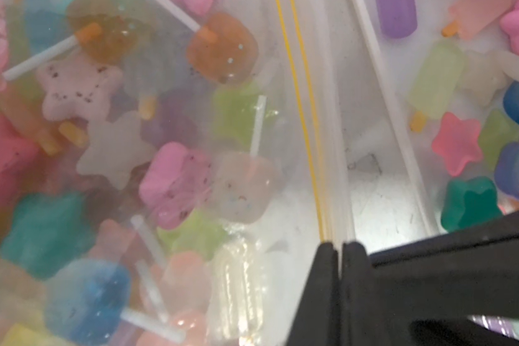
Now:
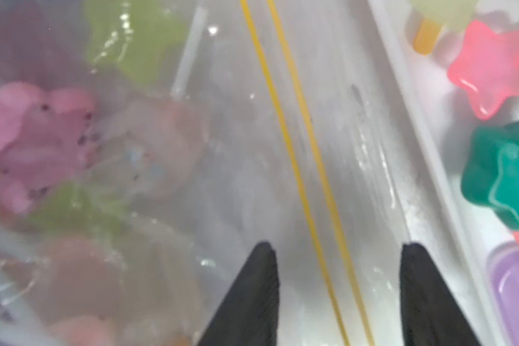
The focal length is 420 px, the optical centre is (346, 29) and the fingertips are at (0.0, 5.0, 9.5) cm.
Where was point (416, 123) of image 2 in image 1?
[411, 178]
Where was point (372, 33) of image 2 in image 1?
[386, 120]
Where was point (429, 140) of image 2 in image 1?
[419, 189]
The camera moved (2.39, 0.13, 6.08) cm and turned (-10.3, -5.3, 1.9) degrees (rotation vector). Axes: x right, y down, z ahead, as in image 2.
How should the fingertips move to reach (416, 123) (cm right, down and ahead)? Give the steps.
Match in image 1: (411, 178)
Lens distortion: small
With the camera's turn undone = (411, 178) rotated by (10.3, 5.3, -1.9) degrees = (451, 96)
Parallax in x = 451 - 416 = 35 px
Pixels from centre = 451 - 346 = 105 px
Depth = (focal length × move right - pixels from centre × move ahead) / parallax = (420 × 2.39 - 105 × 6.08) / 35 = (1003.8 - 638.4) / 35 = 365.4 / 35 = 10.4 cm
Right of the camera = (x - centre x) × depth / focal length = (416 - 346) × 10.4 / 420 = 1.7 cm
Down from the camera = (y - centre y) × depth / focal length = (123 - 29) × 10.4 / 420 = 2.3 cm
Offset = (right, down, depth) - fingertips = (1.7, 2.3, 10.4) - (0.0, 5.0, 9.5) = (1.7, -2.7, 0.9) cm
If I closed now, would that point be between the fingertips? no
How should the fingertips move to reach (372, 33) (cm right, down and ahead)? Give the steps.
Match in image 1: (386, 120)
Lens distortion: small
With the camera's turn undone = (386, 120) rotated by (10.3, 5.3, -1.9) degrees = (426, 42)
Parallax in x = 426 - 372 = 54 px
Pixels from centre = 426 - 346 = 80 px
Depth = (focal length × move right - pixels from centre × move ahead) / parallax = (420 × 2.39 - 80 × 6.08) / 54 = (1003.8 - 486.4) / 54 = 517.4 / 54 = 9.6 cm
Right of the camera = (x - centre x) × depth / focal length = (372 - 346) × 9.6 / 420 = 0.6 cm
Down from the camera = (y - centre y) × depth / focal length = (33 - 29) × 9.6 / 420 = 0.1 cm
Offset = (right, down, depth) - fingertips = (0.6, 0.1, 9.6) - (0.0, 5.0, 9.5) = (0.6, -4.9, 0.1) cm
If I closed now, would that point be between the fingertips? no
